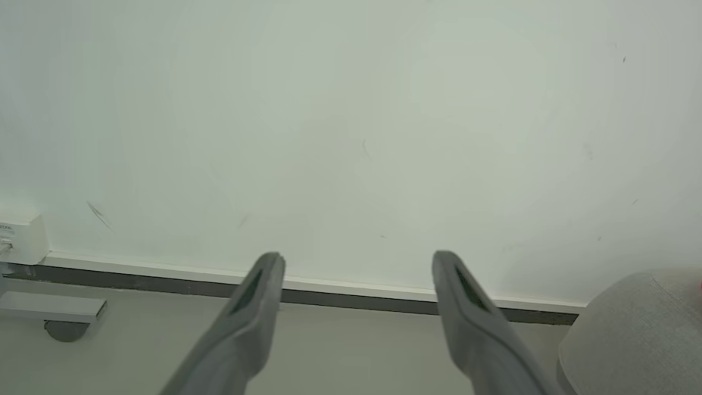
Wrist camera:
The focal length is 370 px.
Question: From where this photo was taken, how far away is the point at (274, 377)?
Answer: The photo places the point at (274, 377) at a depth of 62.9 centimeters.

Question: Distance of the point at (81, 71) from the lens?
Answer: The point at (81, 71) is at a depth of 57.8 centimeters.

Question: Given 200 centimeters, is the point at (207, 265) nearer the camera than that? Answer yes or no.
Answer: Yes

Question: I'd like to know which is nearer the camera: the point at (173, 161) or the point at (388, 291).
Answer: Comparing the point at (173, 161) and the point at (388, 291), the smaller distance from the camera belongs to the point at (173, 161).

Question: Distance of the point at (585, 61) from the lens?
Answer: The point at (585, 61) has a depth from the camera of 63.7 centimeters.

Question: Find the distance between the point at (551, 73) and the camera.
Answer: In camera coordinates, the point at (551, 73) has a depth of 64.2 centimeters.

